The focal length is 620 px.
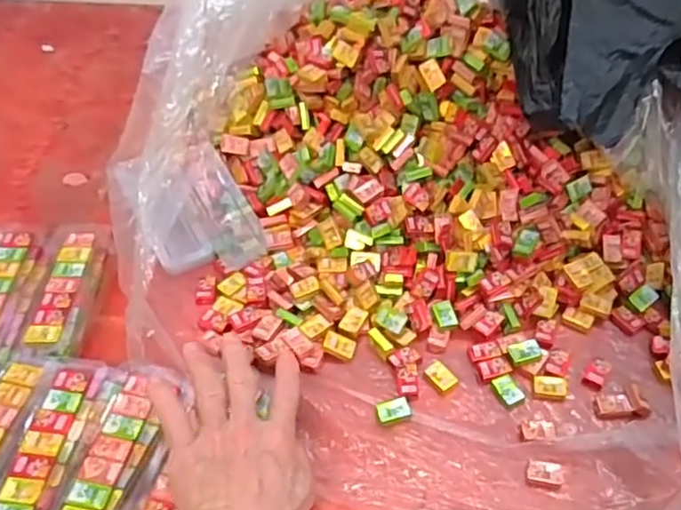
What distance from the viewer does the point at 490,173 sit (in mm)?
582

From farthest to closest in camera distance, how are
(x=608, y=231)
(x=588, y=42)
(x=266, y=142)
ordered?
(x=266, y=142) → (x=608, y=231) → (x=588, y=42)

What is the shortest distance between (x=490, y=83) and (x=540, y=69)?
0.15 meters

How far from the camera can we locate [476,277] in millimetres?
530

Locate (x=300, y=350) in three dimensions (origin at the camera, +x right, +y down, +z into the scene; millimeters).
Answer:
(-31, 79, 501)

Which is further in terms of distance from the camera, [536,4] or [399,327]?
[399,327]

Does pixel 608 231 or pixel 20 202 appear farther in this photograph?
pixel 20 202

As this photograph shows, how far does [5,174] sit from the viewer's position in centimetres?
69.7

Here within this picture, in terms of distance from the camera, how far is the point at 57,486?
0.43 metres

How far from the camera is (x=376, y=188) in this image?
1.901 feet

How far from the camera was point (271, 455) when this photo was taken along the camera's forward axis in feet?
1.28

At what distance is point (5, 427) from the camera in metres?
0.45

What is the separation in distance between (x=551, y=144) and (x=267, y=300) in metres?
0.29

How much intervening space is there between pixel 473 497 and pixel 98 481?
0.847ft

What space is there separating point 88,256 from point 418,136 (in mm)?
319

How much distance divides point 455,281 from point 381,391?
0.12 m

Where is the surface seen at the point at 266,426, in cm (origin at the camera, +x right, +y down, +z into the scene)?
(-4.8, 11.4, 40.6)

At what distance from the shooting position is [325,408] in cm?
47.1

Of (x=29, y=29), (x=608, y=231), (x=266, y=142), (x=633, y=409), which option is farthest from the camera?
(x=29, y=29)

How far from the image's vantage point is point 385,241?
56.1 cm

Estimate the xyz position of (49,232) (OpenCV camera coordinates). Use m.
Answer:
(-0.258, -0.016, 0.591)

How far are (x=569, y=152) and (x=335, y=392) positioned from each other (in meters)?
0.30

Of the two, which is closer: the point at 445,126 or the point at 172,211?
the point at 172,211
